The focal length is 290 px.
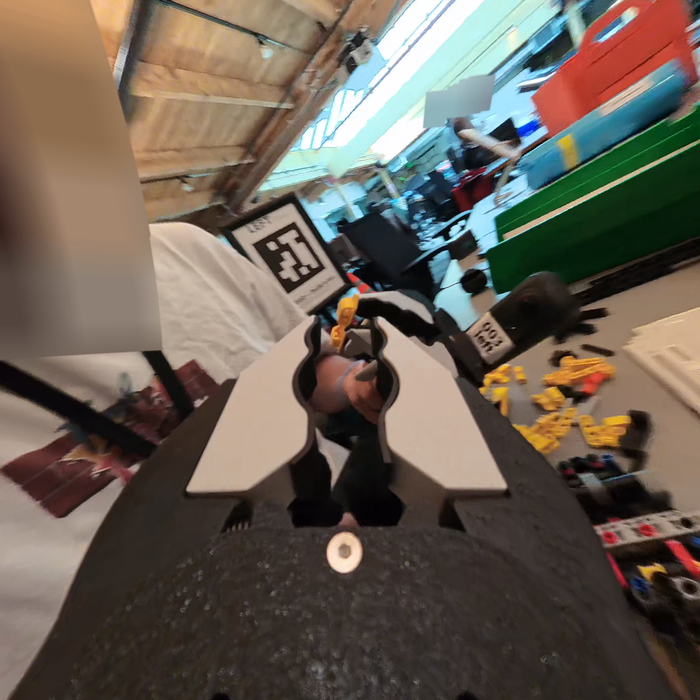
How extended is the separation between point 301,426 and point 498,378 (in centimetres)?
31.6

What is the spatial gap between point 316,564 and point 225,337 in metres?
0.298

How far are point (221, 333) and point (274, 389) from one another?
25.1 centimetres

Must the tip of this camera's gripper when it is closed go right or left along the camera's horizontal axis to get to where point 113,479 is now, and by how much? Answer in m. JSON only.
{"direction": "left", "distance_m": 0.174}

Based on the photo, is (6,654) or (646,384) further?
(646,384)

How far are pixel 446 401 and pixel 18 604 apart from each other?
0.901 feet

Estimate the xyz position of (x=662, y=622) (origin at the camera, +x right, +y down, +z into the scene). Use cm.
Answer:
(13.9, 12.1, 13.1)

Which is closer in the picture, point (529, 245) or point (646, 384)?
point (646, 384)

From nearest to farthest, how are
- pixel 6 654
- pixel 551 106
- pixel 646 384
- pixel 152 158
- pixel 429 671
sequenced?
1. pixel 429 671
2. pixel 6 654
3. pixel 646 384
4. pixel 551 106
5. pixel 152 158

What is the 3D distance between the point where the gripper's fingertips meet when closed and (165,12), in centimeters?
412.6

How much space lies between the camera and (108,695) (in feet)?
0.120

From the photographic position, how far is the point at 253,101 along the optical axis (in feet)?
12.769

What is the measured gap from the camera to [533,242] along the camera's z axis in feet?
1.304

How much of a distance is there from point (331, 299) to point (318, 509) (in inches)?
24.99

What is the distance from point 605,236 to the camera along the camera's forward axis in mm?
367

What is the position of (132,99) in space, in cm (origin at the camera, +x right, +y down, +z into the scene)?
(-217.9, -250.4, 293.8)

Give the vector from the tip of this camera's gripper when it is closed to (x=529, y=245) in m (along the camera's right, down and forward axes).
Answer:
(0.246, -0.127, 0.249)

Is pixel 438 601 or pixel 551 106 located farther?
pixel 551 106

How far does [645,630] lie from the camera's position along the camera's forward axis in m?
0.132

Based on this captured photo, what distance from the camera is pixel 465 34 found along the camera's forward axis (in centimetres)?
445.9

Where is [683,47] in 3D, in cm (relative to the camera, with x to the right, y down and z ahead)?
(94.4, -85.7, 83.2)

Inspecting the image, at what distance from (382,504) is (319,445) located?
0.196 metres

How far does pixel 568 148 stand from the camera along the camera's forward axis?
0.891 m

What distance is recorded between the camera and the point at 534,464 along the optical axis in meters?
0.068

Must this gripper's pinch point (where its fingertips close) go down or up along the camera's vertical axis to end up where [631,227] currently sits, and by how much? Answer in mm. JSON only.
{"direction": "up", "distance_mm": 132}

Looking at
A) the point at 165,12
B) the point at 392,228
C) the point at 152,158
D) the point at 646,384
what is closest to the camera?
the point at 646,384

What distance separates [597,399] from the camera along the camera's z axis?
24.6cm
